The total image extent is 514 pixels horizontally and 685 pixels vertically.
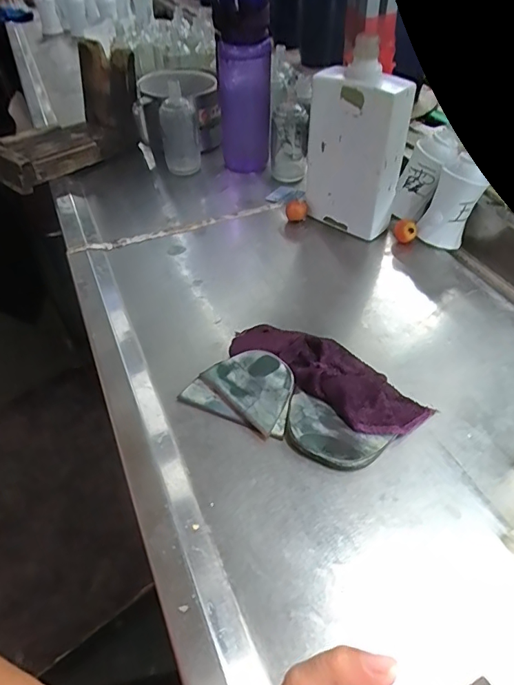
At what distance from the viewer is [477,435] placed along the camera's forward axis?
389 mm

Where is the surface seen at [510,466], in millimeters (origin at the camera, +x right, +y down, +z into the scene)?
(199, 98, 370)

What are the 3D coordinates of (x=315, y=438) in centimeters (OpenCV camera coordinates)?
(4.7, 7.6, 37.5)

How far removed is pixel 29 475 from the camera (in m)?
1.029

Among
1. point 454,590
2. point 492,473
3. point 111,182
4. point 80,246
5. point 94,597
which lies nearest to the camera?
point 454,590

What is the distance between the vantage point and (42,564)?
35.24 inches

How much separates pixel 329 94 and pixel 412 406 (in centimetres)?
34.6

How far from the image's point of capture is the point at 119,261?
0.585 m

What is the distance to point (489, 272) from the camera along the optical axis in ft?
1.922

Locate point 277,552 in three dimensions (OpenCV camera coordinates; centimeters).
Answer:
(1.4, 14.3, 32.2)

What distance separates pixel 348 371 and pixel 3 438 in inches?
37.99

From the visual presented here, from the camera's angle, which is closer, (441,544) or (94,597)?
(441,544)

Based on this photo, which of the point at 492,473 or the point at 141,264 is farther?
the point at 141,264

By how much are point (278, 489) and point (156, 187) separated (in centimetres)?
50.4

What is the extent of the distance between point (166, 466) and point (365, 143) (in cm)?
40.3

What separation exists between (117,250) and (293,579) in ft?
1.436

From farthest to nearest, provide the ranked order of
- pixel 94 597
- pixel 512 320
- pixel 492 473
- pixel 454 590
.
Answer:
pixel 94 597
pixel 512 320
pixel 492 473
pixel 454 590

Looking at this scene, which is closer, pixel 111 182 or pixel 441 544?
pixel 441 544

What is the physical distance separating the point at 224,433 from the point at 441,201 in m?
0.386

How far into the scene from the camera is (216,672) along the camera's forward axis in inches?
10.52

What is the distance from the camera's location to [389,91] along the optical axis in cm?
47.8

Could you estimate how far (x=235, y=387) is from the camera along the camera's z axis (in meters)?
0.410

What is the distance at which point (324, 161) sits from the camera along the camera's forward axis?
577 mm
